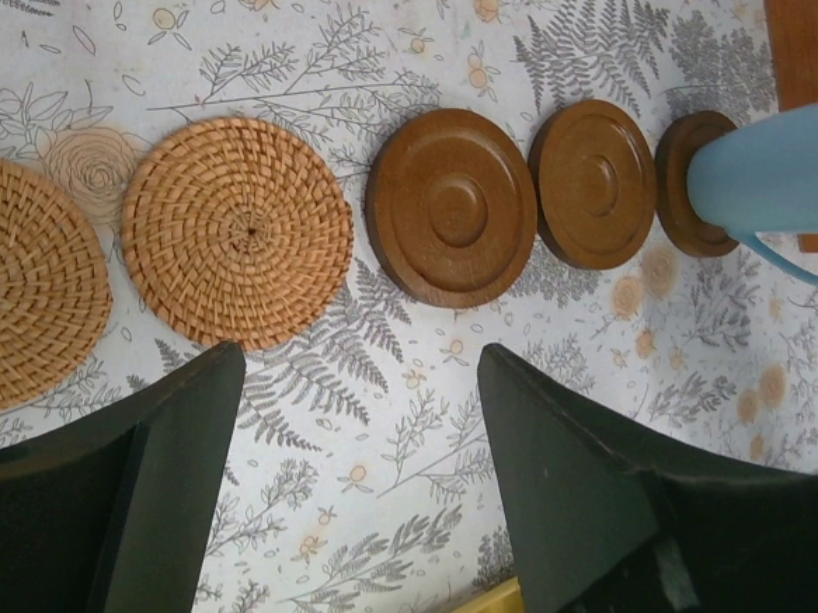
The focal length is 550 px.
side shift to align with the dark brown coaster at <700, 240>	Right by 24.6cm.
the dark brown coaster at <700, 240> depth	39.9cm.
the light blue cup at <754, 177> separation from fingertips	32.6cm.
